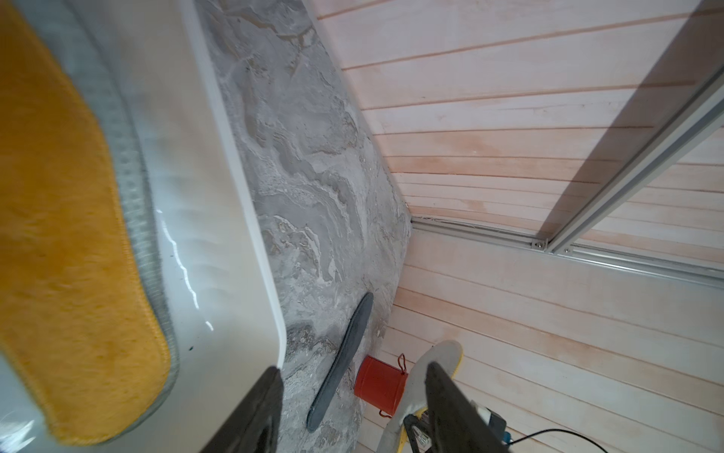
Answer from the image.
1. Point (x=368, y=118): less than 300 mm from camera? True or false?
False
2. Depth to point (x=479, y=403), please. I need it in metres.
0.666
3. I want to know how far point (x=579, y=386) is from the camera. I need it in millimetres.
600
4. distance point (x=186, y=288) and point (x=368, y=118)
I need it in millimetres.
364
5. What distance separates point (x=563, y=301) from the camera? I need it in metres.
0.646
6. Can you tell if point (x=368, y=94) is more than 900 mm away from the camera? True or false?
False
